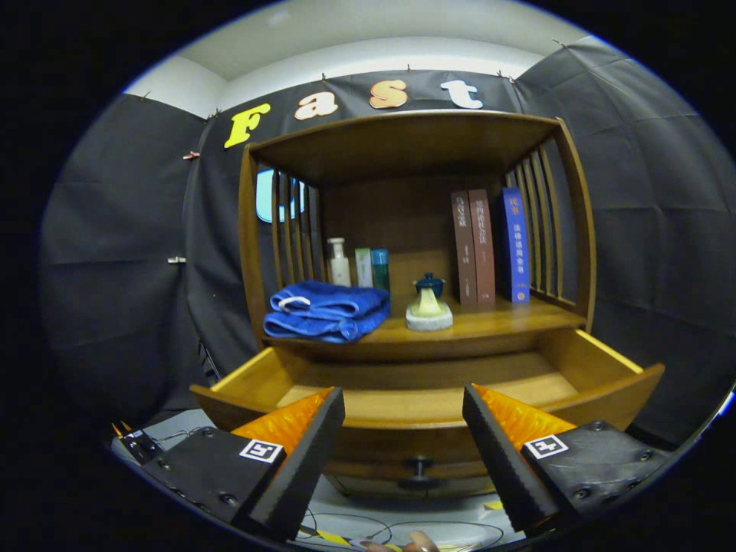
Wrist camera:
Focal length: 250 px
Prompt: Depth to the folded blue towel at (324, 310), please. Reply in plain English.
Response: That's 0.379 m.

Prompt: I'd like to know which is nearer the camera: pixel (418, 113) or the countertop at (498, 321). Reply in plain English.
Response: Pixel (418, 113).

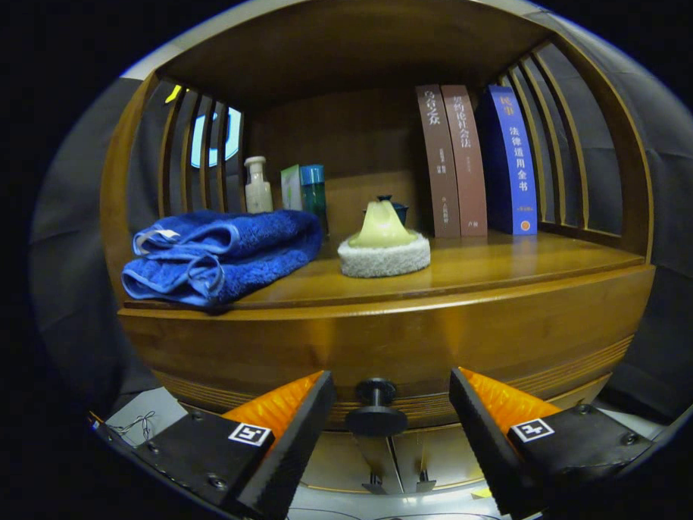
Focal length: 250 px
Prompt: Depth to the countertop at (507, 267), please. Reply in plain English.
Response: That's 0.152 m.

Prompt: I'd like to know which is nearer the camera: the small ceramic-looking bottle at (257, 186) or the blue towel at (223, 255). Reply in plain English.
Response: The blue towel.

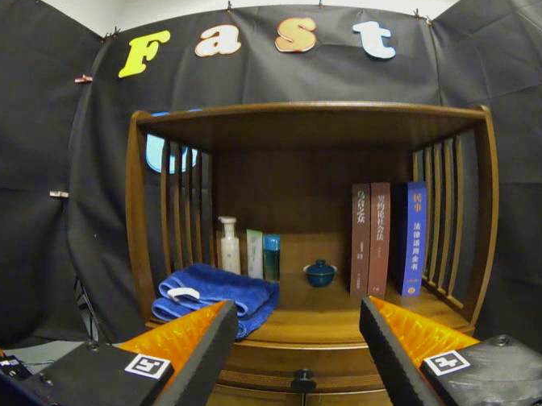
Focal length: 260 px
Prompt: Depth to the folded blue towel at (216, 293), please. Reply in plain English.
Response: That's 0.407 m.

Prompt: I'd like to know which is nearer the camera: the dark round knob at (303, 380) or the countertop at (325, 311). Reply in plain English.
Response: The dark round knob.

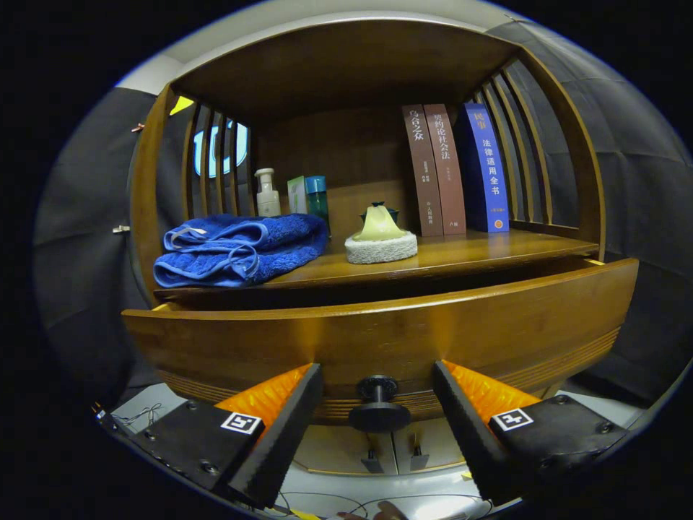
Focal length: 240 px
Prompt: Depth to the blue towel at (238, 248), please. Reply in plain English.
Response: That's 0.186 m.

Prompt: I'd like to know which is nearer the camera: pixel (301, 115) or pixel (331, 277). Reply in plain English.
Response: Pixel (331, 277).

